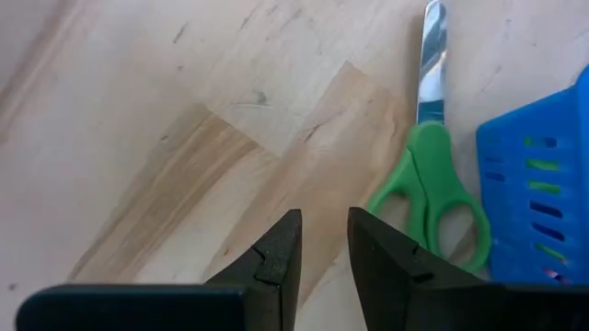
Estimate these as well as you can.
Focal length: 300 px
Up/down to aim the jaws at the basket at <544, 184> (camera frame) = up
measured depth of the basket at <544, 184> (cm) = 9.0
sideways offset of the basket at <544, 184> from fingertips (cm) = right 6.6
